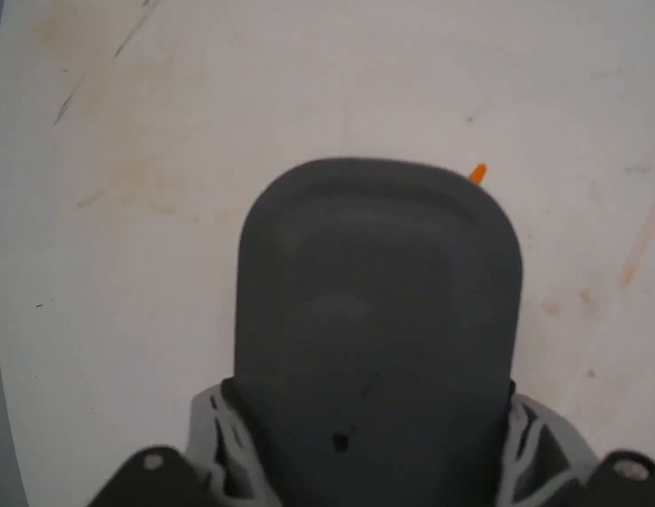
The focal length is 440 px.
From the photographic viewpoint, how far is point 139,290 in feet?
0.454

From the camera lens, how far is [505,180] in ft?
0.297

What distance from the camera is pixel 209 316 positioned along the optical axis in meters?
0.130

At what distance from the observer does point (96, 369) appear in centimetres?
15.5

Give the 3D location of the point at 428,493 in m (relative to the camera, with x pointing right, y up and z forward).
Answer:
(0.022, -0.054, 0.091)

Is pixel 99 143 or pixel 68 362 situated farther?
pixel 68 362

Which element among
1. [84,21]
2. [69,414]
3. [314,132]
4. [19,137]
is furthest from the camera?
[69,414]

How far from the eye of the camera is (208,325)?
13.1 centimetres

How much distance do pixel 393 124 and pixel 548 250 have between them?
0.046m

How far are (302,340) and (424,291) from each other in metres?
0.028

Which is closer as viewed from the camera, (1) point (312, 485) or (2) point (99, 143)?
(1) point (312, 485)

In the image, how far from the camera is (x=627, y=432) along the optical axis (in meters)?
0.090

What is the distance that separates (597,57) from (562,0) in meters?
0.014

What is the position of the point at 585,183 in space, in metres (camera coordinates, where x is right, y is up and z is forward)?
(0.054, 0.015, 0.084)

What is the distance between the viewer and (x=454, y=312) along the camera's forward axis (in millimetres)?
85

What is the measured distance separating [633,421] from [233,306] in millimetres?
109

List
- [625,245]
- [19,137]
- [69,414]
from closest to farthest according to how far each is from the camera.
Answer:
[625,245] → [19,137] → [69,414]

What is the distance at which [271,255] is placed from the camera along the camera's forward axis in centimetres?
9.3

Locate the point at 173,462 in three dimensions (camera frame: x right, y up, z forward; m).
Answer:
(-0.029, -0.039, 0.079)

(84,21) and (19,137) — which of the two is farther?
(19,137)

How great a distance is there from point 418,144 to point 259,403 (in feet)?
0.230

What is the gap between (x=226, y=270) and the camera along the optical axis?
12.4 centimetres
